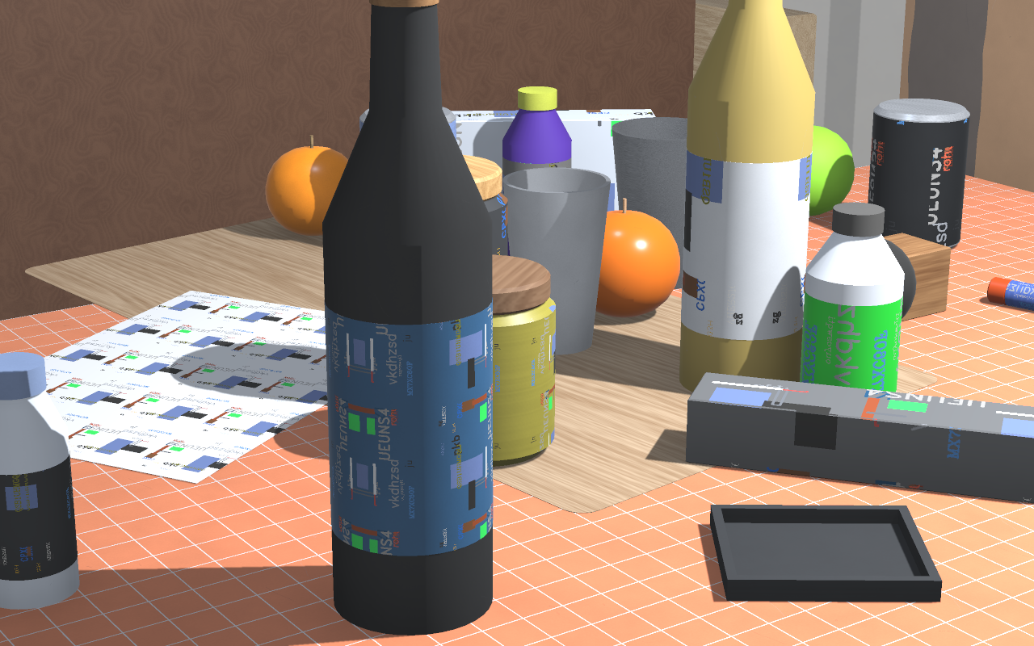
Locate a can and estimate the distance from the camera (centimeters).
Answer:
(920,167), 144.2 centimeters

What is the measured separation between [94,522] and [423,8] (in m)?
0.350

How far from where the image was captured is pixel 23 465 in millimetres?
861

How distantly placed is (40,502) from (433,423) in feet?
0.633

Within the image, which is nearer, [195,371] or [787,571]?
[787,571]

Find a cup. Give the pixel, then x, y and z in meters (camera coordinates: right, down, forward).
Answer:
[562, 241], at (0.029, -0.053, 1.201)

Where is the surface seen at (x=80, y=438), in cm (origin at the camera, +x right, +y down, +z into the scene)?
(-25.4, 6.7, 108.8)

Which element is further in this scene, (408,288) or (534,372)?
(534,372)

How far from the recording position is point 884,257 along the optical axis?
1.093 meters

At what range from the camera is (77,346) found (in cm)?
124.5

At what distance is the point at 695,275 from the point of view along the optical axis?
3.749 ft

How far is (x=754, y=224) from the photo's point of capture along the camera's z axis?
111.5 cm

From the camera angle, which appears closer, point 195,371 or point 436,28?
point 436,28

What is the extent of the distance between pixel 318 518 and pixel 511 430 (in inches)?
4.88

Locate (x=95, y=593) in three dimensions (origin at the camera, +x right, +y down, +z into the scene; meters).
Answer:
(-0.202, 0.130, 0.899)

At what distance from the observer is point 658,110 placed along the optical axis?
202.9 centimetres

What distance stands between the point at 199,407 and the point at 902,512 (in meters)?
0.431

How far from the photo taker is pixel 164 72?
1688 mm

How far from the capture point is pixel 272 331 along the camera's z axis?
127.7 cm
